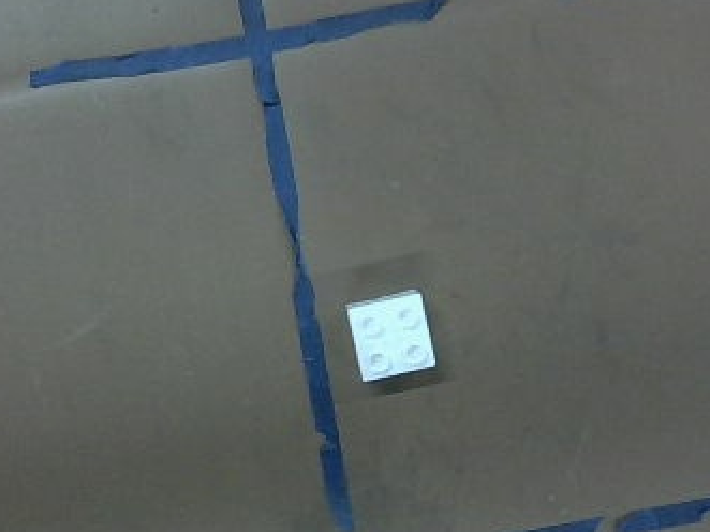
I'm about to grab the white block. How wide is it? Answer in m. approx. 0.031 m
